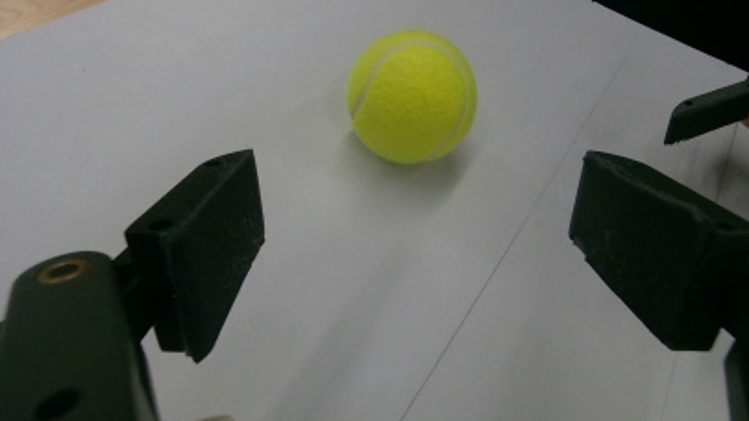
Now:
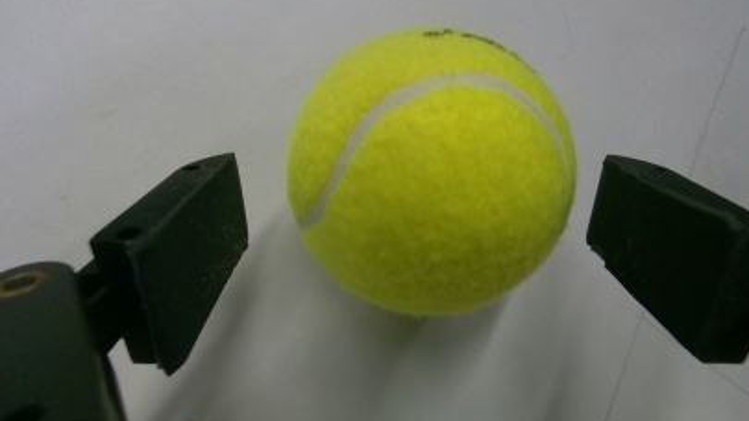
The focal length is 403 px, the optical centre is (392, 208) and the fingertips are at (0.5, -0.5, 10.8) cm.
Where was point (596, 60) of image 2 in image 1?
[523, 70]
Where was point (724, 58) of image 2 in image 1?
[612, 70]
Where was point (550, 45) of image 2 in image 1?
[493, 63]
